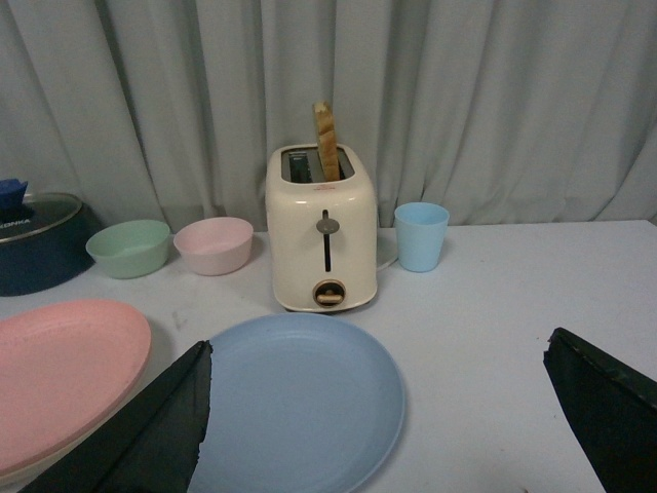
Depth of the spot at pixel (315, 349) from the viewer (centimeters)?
46.5

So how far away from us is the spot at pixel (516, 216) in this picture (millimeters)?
714

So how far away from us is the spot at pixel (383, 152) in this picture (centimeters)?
62.6

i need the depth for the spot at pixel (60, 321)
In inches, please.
19.4

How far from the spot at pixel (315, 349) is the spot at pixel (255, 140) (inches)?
12.8

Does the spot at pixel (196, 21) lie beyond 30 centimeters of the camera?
Yes

